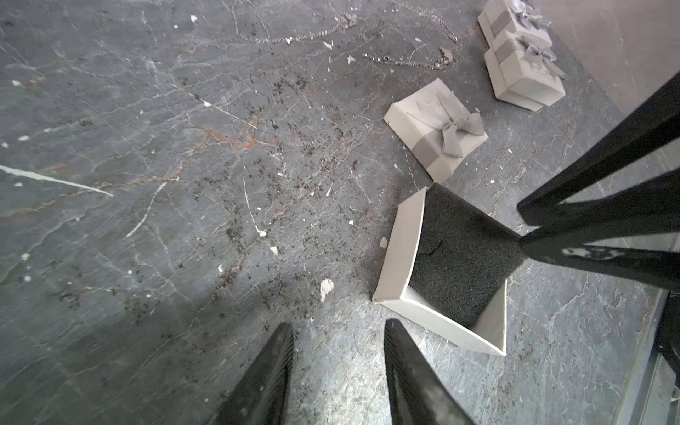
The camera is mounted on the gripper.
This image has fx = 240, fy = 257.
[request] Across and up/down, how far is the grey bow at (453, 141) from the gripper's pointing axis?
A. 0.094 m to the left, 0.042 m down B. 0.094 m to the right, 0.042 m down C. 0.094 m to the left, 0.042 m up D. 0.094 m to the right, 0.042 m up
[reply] D
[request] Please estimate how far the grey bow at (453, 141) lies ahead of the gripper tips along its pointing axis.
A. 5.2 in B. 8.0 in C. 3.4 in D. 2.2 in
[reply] A
